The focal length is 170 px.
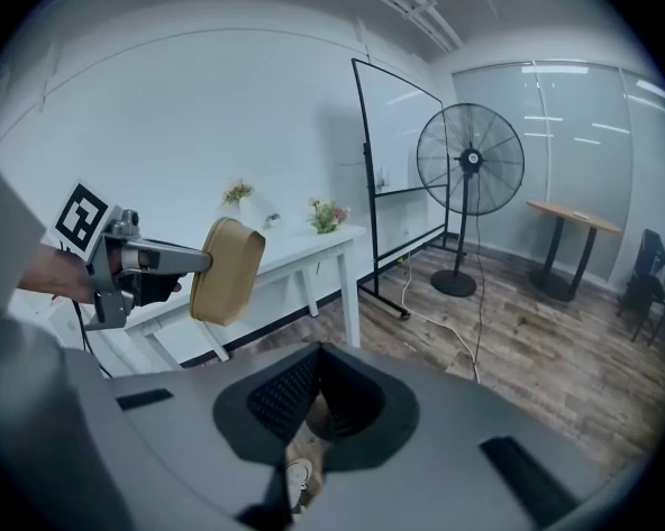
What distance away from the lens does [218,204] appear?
2.541ft

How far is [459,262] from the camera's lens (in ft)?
4.174

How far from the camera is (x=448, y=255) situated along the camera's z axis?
6.134ft

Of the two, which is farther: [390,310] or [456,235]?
[456,235]

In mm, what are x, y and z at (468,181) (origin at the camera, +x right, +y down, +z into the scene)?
(1003, -605, 962)

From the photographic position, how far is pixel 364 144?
839 millimetres

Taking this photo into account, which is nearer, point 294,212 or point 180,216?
point 180,216

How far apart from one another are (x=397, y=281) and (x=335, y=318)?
0.721 meters

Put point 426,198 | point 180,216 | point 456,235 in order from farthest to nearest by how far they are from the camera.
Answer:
point 456,235
point 426,198
point 180,216

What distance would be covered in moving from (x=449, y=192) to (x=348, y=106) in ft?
3.276

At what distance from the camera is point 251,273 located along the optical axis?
0.259 metres

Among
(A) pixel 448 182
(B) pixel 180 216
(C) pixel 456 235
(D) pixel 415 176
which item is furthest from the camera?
(C) pixel 456 235

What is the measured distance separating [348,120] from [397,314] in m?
1.506

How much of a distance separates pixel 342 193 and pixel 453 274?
1.215 m

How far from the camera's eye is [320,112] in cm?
89.9

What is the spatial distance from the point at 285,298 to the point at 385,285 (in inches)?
35.91

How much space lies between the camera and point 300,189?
1007 millimetres

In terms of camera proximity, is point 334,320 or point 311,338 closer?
point 311,338

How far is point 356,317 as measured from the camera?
0.787 m

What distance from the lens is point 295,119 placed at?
0.836 meters

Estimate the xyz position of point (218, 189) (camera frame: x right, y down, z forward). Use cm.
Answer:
(-61.0, -40.8, 74.8)

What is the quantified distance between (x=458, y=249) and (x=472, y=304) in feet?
1.517

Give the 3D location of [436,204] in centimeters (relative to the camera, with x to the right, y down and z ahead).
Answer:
(142.4, -81.8, 202.8)
